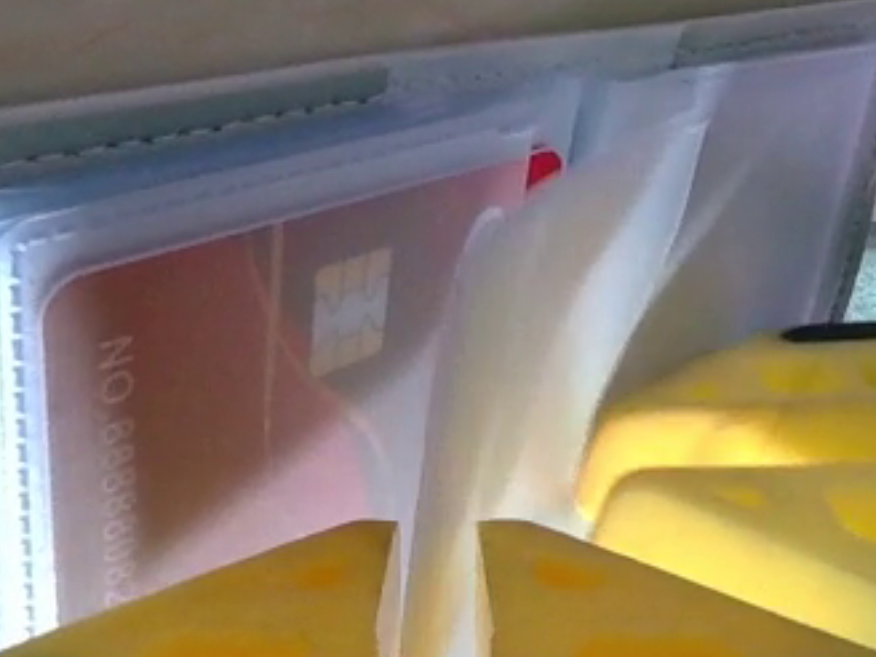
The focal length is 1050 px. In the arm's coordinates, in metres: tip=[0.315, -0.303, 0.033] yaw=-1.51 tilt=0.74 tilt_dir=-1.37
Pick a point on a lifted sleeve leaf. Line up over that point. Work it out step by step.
Lifted sleeve leaf: at (495, 340)
Going straight down, the gripper lands at: (368, 452)
Gap right in the picture ~ 0.018 m
Gap up in the picture ~ 0.004 m
Picture right, in the arm's axes = (cos(yaw), sin(yaw)) = (cos(-1.51), sin(-1.51)) = (0.061, -0.998)
Picture up, in the arm's axes = (-sin(yaw), cos(yaw)) = (0.998, 0.061)
Move = gap right * picture right + gap up * picture up = 0.018 * (0.061, -0.998) + 0.004 * (0.998, 0.061) = (0.005, -0.018) m
Target = tip + move = (0.315, -0.303) + (0.005, -0.018) = (0.320, -0.321) m
Distance to move = sqrt(0.005**2 + (-0.018)**2) = 0.019 m
Lined up before moving (within 0.02 m)? 0.019 < 0.02, so yes
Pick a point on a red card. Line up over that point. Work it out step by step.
Red card: at (239, 367)
Going straight down, the gripper lands at: (368, 452)
Gap right in the picture ~ -0.014 m
Gap up in the picture ~ 0.017 m
Picture right, in the arm's axes = (cos(yaw), sin(yaw)) = (cos(-1.51), sin(-1.51)) = (0.061, -0.998)
Picture up, in the arm's axes = (-sin(yaw), cos(yaw)) = (0.998, 0.061)
Move = gap right * picture right + gap up * picture up = -0.014 * (0.061, -0.998) + 0.017 * (0.998, 0.061) = (0.016, 0.015) m
Target = tip + move = (0.315, -0.303) + (0.016, 0.015) = (0.331, -0.288) m
Distance to move = sqrt(0.016**2 + 0.015**2) = 0.022 m
Lined up before moving (within 0.02 m)? 0.022 >= 0.02, so no
